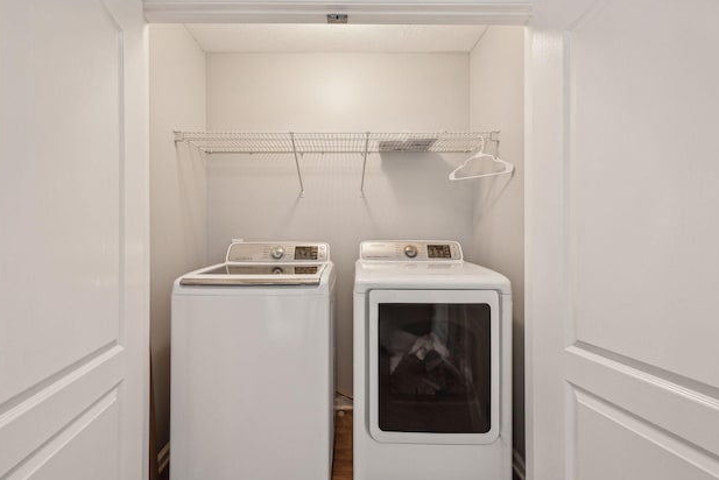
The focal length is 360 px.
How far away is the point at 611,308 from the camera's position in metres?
0.84

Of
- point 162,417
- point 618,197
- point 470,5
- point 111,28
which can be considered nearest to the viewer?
point 618,197

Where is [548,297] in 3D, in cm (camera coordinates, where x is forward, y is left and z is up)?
(110, -57, -17)

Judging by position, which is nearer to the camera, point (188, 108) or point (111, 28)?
point (111, 28)

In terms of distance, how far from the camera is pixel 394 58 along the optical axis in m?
2.49

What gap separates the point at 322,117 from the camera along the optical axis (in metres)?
2.47

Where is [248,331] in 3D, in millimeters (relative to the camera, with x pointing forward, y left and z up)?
(1520, 462, -382)

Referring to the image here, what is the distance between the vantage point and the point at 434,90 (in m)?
2.49

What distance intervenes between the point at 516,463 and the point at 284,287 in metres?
1.40

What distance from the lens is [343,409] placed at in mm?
2349

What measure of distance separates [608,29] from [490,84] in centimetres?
140

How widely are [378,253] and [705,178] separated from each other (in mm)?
1692

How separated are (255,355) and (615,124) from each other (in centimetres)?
144

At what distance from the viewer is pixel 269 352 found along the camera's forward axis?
1.52 m

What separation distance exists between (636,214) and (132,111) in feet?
4.46

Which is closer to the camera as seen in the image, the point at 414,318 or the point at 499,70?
the point at 414,318

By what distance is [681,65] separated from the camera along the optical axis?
678 mm

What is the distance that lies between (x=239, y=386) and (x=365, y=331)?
570 mm

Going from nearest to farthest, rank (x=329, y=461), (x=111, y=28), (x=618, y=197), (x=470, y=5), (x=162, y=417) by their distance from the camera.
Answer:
(x=618, y=197), (x=111, y=28), (x=470, y=5), (x=329, y=461), (x=162, y=417)

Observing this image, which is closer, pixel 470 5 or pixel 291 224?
pixel 470 5

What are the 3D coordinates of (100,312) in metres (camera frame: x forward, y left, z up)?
(0.95, 0.67, -0.19)

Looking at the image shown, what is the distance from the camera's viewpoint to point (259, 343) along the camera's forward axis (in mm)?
1518

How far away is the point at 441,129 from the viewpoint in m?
2.49
